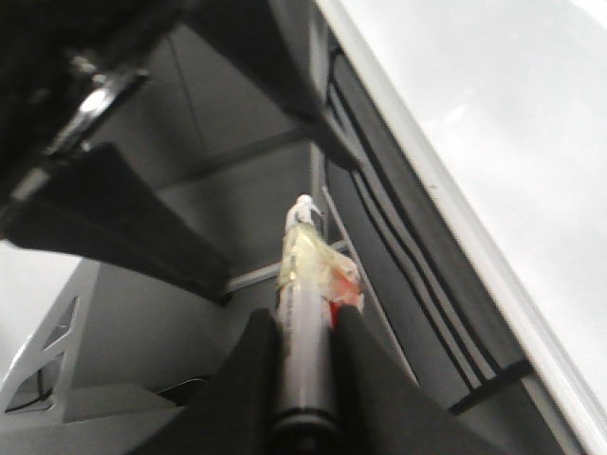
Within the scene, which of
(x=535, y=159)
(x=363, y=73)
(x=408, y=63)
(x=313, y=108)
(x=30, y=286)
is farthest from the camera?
(x=30, y=286)

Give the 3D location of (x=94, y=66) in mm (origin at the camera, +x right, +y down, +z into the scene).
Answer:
(-64, -45, 141)

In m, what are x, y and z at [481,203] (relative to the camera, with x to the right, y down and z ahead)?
(0.110, -0.009, 0.294)

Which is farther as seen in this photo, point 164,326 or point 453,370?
point 164,326

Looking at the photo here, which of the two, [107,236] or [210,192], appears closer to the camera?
[107,236]

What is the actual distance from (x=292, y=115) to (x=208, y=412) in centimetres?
8.9

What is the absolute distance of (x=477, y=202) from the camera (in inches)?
11.63

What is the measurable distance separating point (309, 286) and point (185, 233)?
6.0cm

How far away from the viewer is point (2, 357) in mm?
400

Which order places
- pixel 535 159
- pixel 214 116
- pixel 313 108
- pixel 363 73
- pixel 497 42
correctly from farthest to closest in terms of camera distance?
pixel 214 116, pixel 363 73, pixel 497 42, pixel 535 159, pixel 313 108

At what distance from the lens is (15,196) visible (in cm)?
13.4

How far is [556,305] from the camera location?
0.842 feet

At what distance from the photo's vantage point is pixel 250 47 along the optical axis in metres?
0.126

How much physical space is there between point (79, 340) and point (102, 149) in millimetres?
374

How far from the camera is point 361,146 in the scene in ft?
1.757

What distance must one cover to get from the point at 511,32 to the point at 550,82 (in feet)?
0.143

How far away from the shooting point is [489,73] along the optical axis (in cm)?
29.4

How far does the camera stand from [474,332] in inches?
16.07

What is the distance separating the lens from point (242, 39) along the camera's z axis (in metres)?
0.125

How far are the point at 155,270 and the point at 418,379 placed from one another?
54.8cm

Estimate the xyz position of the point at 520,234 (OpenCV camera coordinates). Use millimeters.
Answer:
(125, 10, 274)

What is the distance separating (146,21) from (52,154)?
0.049 meters

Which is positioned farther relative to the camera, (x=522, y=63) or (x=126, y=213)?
(x=522, y=63)
